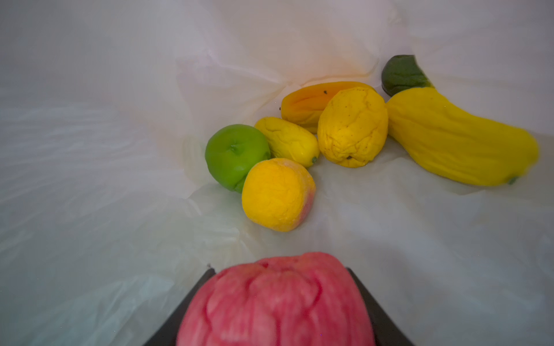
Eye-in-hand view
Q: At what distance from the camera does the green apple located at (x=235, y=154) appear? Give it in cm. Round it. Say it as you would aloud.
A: nineteen centimetres
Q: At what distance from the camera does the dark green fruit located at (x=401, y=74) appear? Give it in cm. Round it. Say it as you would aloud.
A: twenty-three centimetres
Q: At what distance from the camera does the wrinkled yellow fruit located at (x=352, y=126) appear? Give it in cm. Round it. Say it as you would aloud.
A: seventeen centimetres
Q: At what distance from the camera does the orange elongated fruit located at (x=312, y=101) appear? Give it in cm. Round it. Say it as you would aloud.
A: twenty-three centimetres
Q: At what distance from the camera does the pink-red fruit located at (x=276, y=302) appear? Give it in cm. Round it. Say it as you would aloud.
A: six centimetres
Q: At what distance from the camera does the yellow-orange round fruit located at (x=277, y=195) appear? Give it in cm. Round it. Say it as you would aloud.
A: sixteen centimetres
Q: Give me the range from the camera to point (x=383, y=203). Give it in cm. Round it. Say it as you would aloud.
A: eighteen centimetres
